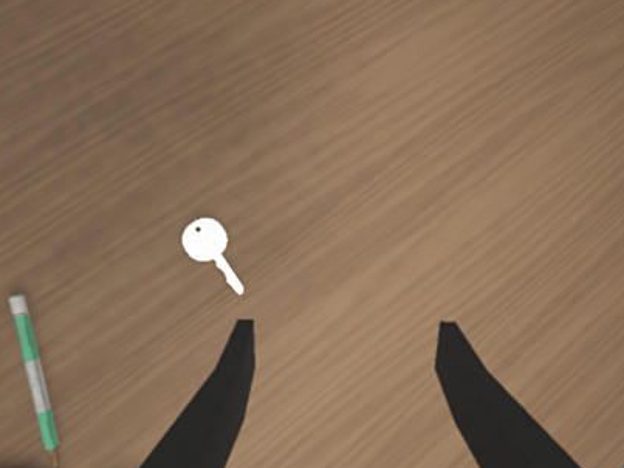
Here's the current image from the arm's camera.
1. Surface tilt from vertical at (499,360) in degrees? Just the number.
90
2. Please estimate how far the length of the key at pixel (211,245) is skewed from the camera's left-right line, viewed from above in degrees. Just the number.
49
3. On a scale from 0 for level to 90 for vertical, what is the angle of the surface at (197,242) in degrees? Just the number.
0
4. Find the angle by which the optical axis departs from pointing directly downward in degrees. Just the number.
17
